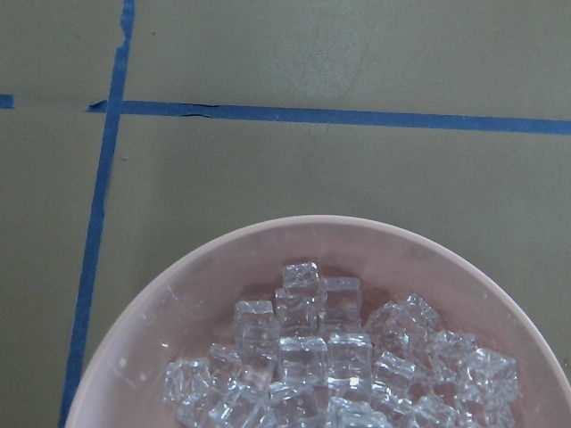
ok so the surface at <237, 284> and the surface at <401, 173>, which one is further away from the camera in this shot
Answer in a sentence.
Answer: Comparing the surface at <401, 173> and the surface at <237, 284>, the more distant object is the surface at <401, 173>.
Tell me the distance from the viewpoint to the surface at <384, 103>. No need to be exact. Answer in a sentence.
Answer: The distance between the lens and the surface at <384, 103> is 29 cm.
I'd like the distance from the camera to the surface at <459, 338>. No need to be exact. Answer in a sentence.
Answer: From the viewpoint of this photo, the surface at <459, 338> is 20 cm away.
Tell me how far into the scene the surface at <541, 101> sits, measured from the camera. No need to be exact. Answer in a sentence.
Answer: Measured from the camera, the surface at <541, 101> is 29 cm away.
The surface at <538, 68> is how far from the camera? No need to be exact. Answer in a sentence.
Answer: The surface at <538, 68> is at a depth of 29 cm.
So how far away from us is the surface at <171, 384> in this picture? No need to be exact. Answer in a sentence.
Answer: The z-distance from the camera to the surface at <171, 384> is 21 cm.
